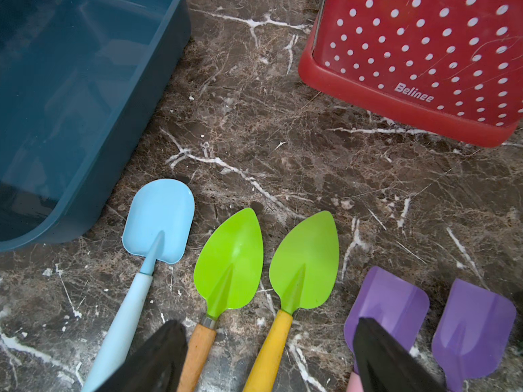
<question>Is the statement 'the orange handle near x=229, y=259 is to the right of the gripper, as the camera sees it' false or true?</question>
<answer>false</answer>
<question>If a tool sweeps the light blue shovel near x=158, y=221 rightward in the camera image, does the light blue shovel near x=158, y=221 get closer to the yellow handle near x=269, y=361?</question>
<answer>yes</answer>
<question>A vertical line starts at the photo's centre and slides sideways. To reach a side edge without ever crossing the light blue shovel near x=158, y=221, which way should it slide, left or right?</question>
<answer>right</answer>
